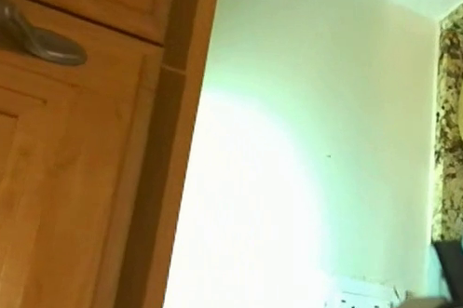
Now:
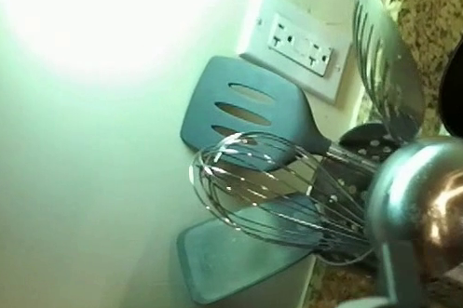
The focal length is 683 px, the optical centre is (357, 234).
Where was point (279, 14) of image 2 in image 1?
[342, 292]
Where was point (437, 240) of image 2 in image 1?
out of view
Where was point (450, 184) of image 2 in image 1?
out of view
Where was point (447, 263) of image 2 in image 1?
out of view
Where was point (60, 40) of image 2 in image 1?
out of view
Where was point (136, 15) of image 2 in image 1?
out of view
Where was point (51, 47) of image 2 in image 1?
out of view
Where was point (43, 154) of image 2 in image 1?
out of view
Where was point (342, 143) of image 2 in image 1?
out of view
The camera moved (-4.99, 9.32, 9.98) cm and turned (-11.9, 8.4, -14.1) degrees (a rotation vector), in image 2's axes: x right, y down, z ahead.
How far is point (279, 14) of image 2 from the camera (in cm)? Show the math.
In image 1: (342, 292)
Lens distortion: small
With the camera's turn undone = (342, 292) rotated by (11.9, -8.4, 14.1) degrees = (245, 133)
Disparity in y = 133 - 14 = 119 px
Pixels from centre = 133 - 234 = -101 px
Depth = (focal length · move down - pixels from centre · move ahead) / disparity = (683 · 9.32 - (-101) · 9.98) / 119 = (6365.56 - (-1007.98)) / 119 = 7373.54 / 119 = 62.0 cm
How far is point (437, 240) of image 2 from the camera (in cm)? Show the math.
In image 1: out of view, so can't triangulate
Estimated depth ≈ 39.7 cm
